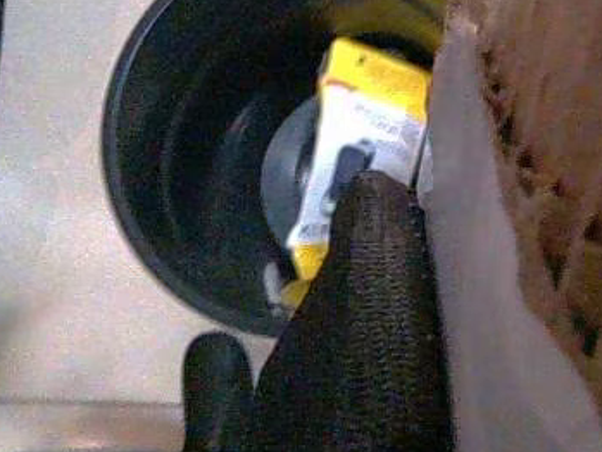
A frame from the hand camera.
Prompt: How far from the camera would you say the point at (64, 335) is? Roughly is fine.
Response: Around 677 mm.

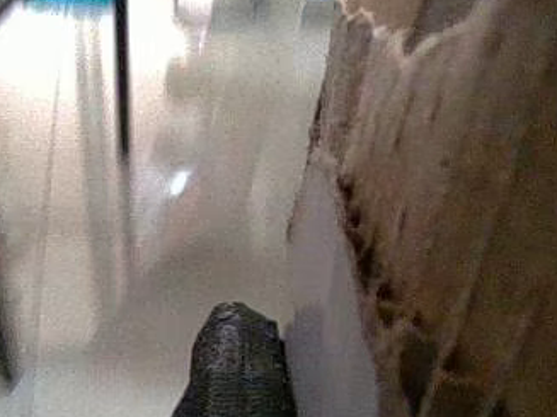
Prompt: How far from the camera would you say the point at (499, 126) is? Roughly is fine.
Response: Around 53 mm.

